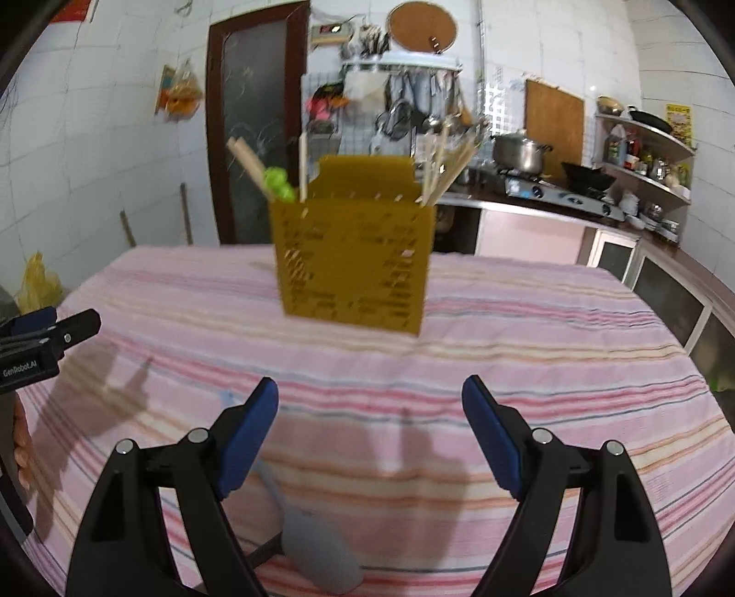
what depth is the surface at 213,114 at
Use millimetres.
approx. 1242 millimetres

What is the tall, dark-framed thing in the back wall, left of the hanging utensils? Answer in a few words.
A door

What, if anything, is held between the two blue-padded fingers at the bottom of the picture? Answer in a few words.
Nothing

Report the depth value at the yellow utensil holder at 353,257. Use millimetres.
approx. 255 millimetres

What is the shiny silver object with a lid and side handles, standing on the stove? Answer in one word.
Pot

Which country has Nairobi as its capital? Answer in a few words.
Kenya

